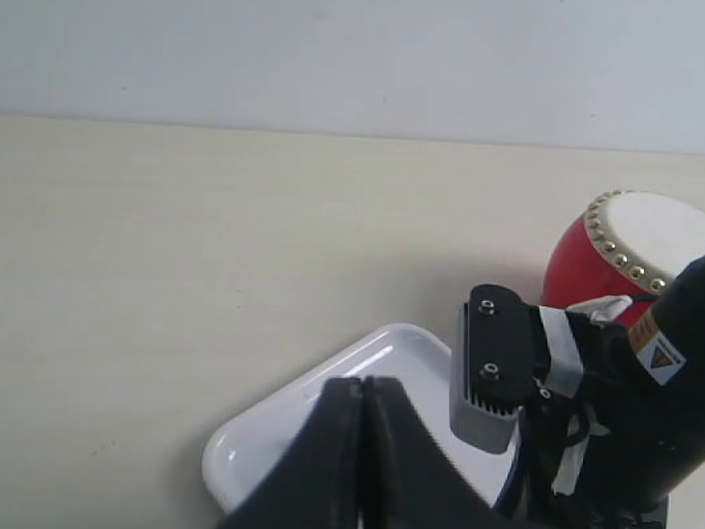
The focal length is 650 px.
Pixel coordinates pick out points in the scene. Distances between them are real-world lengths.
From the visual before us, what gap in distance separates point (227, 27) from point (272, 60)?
0.164 ft

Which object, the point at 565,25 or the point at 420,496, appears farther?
the point at 565,25

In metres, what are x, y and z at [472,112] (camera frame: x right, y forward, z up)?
(0.124, 0.672, 0.158)

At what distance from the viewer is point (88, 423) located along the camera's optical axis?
388 millimetres

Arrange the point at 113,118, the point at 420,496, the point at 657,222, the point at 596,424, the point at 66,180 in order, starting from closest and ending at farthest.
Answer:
the point at 420,496 < the point at 596,424 < the point at 657,222 < the point at 66,180 < the point at 113,118

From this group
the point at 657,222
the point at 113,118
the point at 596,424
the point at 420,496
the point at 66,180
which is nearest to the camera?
the point at 420,496

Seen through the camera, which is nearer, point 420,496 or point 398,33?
point 420,496

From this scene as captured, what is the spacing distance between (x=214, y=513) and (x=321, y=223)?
26.6 centimetres

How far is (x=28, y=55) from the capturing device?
21.58 inches

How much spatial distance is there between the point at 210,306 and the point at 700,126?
1.968ft

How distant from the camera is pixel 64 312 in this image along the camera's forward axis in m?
0.442

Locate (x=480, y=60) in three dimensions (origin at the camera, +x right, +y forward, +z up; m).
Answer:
(0.124, 0.626, 0.197)

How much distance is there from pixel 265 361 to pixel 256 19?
298mm

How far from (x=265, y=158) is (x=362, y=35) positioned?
143mm

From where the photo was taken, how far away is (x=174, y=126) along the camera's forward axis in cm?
62.2

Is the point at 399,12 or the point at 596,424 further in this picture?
the point at 399,12

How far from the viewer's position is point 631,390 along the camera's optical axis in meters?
0.250

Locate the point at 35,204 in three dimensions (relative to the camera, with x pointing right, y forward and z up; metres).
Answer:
(-0.245, 0.511, 0.046)

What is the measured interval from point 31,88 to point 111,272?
212 millimetres

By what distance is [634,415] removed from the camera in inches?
9.81

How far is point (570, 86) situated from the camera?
67.0 cm

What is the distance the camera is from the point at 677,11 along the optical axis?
2.051 ft

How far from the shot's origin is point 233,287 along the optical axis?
48.8 cm
